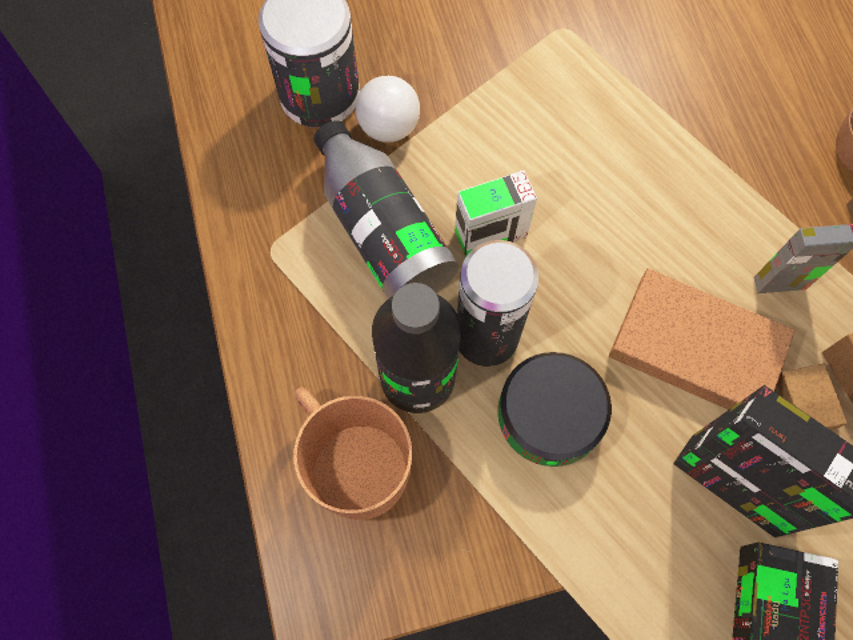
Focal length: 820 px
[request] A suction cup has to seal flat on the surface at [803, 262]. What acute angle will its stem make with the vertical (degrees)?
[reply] 90 degrees
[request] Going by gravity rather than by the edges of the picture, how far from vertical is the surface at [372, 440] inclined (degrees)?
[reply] 90 degrees
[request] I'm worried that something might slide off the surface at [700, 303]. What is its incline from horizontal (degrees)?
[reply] 0 degrees
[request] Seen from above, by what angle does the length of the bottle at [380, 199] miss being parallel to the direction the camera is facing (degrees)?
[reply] 31 degrees
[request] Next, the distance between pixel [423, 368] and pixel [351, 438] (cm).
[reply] 13 cm
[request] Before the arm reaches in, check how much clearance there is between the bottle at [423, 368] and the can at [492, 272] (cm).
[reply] 1 cm
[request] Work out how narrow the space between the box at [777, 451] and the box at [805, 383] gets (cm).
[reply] 5 cm
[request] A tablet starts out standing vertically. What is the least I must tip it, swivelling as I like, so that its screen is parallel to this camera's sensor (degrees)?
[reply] 70 degrees
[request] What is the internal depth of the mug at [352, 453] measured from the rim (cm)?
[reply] 7 cm
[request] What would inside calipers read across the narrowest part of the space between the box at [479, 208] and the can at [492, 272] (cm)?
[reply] 5 cm
